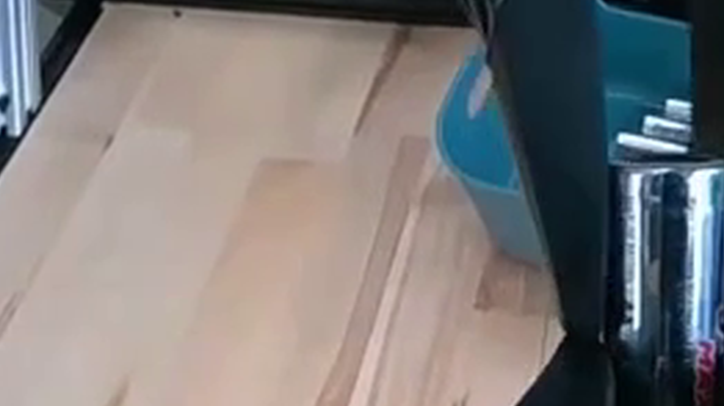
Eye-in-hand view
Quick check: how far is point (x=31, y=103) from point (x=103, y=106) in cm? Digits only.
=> 3.9
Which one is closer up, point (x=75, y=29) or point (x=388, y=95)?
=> point (x=388, y=95)
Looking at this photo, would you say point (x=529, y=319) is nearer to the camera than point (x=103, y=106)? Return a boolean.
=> True
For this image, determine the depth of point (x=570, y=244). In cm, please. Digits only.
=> 9.5
